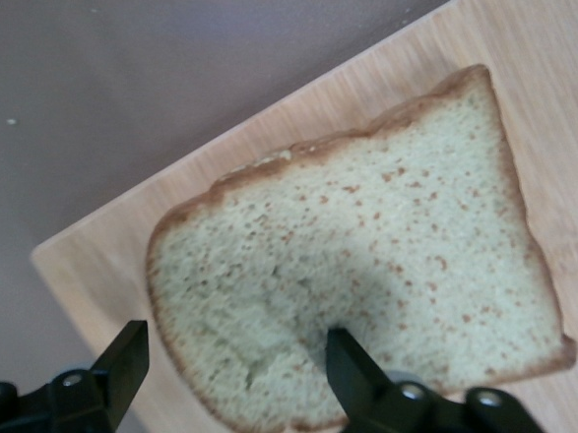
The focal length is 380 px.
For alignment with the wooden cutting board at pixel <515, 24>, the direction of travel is right.
